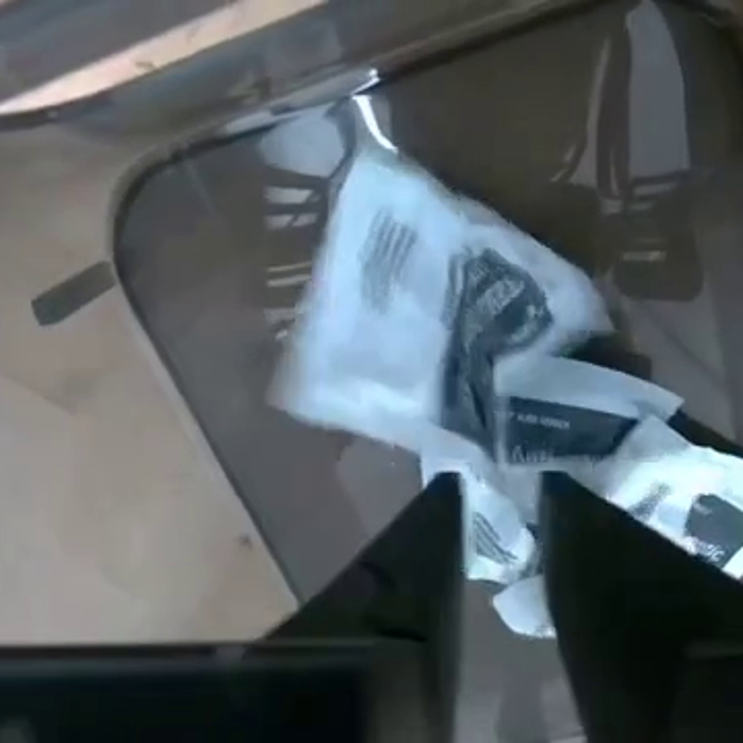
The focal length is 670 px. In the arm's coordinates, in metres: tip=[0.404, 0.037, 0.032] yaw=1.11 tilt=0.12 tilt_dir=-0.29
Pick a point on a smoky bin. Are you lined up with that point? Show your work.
Smoky bin: pixel (180, 289)
Where the gripper would land: (486, 442)
Error right in the image ≈ -0.059 m
Error up in the image ≈ 0.023 m
Image right, in the arm's axes = (cos(yaw), sin(yaw)) = (cos(1.11), sin(1.11)) = (0.445, 0.896)
Image up, in the arm's axes = (-sin(yaw), cos(yaw)) = (-0.896, 0.445)
Move = error right * image right + error up * image up = -0.059 * (0.445, 0.896) + 0.023 * (-0.896, 0.445) = (-0.047, -0.043) m
Goal = tip + move = (0.404, 0.037) + (-0.047, -0.043) = (0.357, -0.006) m
Distance to move = sqrt((-0.047)^2 + (-0.043)^2) = 0.064 m
Lined up (within 0.02 m)? 0.064 >= 0.02, so no
